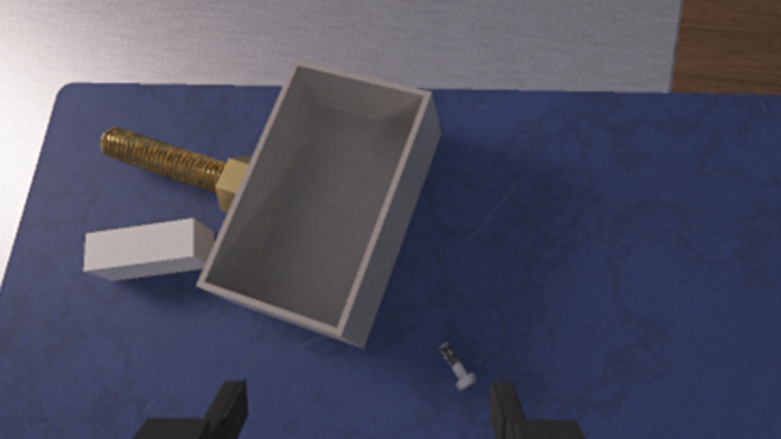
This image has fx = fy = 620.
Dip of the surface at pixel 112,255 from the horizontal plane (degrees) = 0°
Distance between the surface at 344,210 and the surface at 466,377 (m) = 0.12 meters
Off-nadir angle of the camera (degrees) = 21°
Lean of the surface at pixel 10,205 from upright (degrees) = 90°
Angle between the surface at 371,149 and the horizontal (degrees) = 0°
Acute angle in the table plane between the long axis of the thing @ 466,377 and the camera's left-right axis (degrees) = 59°
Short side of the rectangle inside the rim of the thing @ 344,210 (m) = 0.07 meters
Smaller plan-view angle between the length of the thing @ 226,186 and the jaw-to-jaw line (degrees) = 21°
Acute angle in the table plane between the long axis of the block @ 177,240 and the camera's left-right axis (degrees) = 5°
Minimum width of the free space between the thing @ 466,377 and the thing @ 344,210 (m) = 0.04 meters
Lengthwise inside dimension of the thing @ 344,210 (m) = 0.13 meters
